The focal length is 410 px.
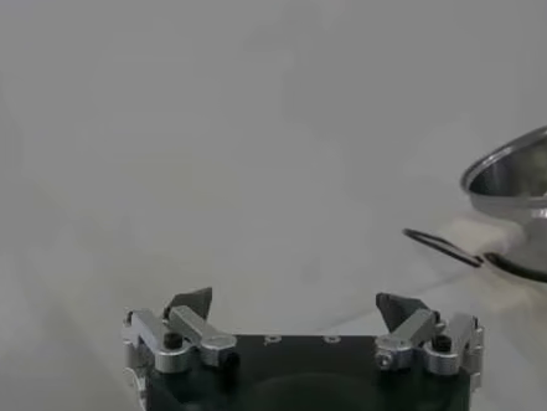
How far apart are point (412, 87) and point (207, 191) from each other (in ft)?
1.182

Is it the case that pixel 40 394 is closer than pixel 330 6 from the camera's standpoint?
No

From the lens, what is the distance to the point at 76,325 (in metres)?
0.720

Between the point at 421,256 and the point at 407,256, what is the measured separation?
23mm

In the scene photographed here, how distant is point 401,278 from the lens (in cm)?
69.2

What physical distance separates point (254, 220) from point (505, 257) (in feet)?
1.270

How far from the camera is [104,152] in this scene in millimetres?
654

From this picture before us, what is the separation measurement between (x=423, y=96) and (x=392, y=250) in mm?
251

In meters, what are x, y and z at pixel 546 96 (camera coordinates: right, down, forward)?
(0.424, -0.169, 0.625)

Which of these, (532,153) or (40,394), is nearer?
(532,153)

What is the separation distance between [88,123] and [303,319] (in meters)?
0.480

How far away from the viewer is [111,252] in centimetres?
68.9

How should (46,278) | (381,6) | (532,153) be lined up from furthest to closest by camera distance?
(46,278) → (381,6) → (532,153)

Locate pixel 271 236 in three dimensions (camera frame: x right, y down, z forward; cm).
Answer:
(-0.4, 5.1, 67.8)

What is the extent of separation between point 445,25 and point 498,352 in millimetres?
462

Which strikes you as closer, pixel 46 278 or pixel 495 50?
pixel 495 50

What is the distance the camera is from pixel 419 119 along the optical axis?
0.635 metres

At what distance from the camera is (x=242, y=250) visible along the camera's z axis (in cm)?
68.4

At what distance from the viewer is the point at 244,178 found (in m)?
0.658

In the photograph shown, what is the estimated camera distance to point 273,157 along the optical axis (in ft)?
2.133

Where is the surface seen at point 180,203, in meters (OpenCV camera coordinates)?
(-0.152, -0.004, 0.668)

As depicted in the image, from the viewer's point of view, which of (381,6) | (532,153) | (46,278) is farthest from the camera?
(46,278)

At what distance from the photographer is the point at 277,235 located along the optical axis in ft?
2.224
